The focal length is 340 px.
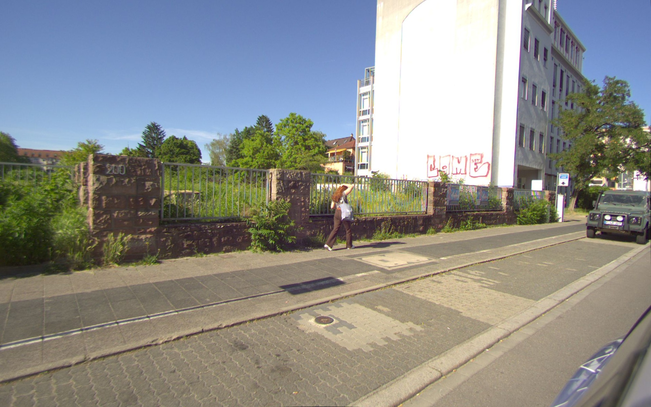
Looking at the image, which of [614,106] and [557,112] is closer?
[614,106]

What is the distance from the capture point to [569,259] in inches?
335

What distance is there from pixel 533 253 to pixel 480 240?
5.96 ft

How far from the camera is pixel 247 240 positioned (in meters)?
7.36

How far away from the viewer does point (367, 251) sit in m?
7.77

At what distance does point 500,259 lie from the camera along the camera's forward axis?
316 inches

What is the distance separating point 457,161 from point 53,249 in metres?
27.2

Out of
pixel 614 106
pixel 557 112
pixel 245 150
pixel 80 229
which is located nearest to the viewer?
pixel 80 229

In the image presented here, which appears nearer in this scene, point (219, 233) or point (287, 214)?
point (219, 233)

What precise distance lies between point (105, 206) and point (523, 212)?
61.7 ft

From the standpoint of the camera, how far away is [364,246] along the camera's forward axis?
8604mm

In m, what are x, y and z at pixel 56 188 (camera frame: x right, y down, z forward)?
(-6.52, -0.27, 8.30)

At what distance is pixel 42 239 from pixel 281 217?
432cm

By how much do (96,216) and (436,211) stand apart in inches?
409

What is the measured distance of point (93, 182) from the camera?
217 inches

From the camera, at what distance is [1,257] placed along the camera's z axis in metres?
5.06

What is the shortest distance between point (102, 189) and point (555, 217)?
23532mm

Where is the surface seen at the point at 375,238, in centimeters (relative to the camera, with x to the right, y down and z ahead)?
(161, 110, 995)

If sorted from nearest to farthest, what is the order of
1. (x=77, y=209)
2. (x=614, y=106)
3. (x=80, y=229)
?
(x=80, y=229), (x=77, y=209), (x=614, y=106)

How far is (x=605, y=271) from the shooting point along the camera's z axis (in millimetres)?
7302

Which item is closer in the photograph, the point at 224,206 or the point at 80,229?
the point at 80,229

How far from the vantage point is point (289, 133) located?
169ft

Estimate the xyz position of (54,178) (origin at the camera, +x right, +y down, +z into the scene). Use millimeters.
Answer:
(-6484, -495, 8180)
